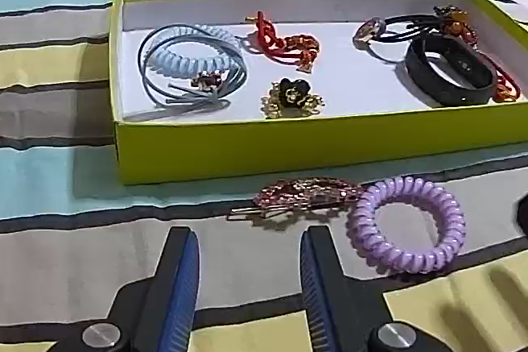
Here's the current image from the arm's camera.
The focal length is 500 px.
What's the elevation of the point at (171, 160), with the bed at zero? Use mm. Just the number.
16
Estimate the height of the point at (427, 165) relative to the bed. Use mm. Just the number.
0
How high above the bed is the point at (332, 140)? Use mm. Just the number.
20
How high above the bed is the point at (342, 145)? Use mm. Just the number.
16
